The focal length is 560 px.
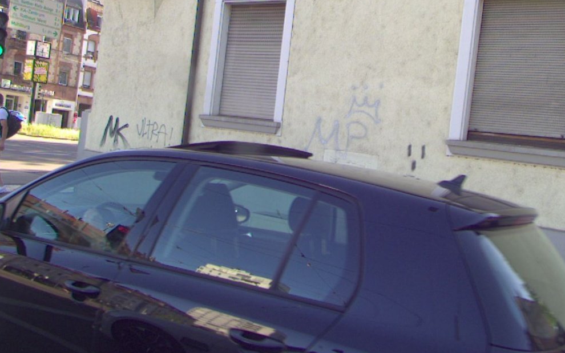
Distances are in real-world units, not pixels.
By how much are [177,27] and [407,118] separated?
14.3ft

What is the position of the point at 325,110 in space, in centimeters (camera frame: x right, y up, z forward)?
(60, 87, 772)

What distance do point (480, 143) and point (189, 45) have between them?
16.4 feet

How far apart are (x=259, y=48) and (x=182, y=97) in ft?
5.19

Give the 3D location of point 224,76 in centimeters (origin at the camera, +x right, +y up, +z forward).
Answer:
(-91, 154, 895)

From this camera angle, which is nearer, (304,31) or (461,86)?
(461,86)

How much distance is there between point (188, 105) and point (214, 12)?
1465mm

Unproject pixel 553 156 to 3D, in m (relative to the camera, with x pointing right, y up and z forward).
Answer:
(2.94, 0.21, 5.95)

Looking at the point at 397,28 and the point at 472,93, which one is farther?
the point at 397,28

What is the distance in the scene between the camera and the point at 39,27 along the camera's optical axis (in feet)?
36.0

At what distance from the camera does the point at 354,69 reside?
294 inches

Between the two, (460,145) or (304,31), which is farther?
(304,31)

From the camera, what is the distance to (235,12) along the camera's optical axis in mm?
8870

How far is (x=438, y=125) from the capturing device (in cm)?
683

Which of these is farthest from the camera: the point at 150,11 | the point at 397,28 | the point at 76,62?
the point at 76,62

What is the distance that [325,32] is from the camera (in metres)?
7.73

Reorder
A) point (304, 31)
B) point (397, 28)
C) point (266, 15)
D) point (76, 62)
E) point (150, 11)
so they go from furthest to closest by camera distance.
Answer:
1. point (76, 62)
2. point (150, 11)
3. point (266, 15)
4. point (304, 31)
5. point (397, 28)

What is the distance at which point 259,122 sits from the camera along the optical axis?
8.19 m

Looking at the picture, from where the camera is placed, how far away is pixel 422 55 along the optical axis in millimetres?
6926

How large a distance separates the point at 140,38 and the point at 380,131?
192 inches

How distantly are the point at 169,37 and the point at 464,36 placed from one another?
5.00 metres

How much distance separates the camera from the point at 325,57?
7.74 meters

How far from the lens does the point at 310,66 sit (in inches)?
310
